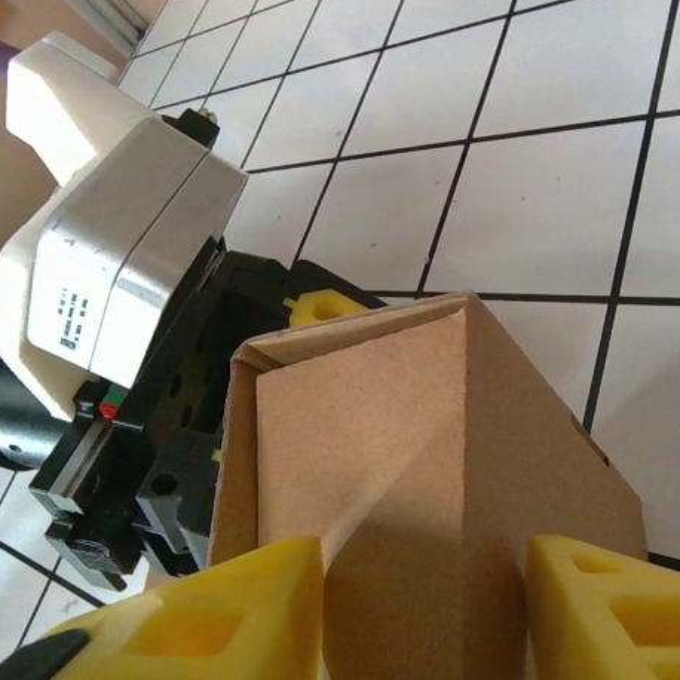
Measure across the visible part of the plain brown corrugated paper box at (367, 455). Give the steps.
Physical size ≈ 7.0 cm
Opposite edges: (260, 338), (525, 627)
Size in the image = √((525 − 260)² + (627 − 338)²) = 392 px
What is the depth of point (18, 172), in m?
0.670
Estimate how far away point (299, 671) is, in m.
0.079
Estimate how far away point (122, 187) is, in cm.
10.9
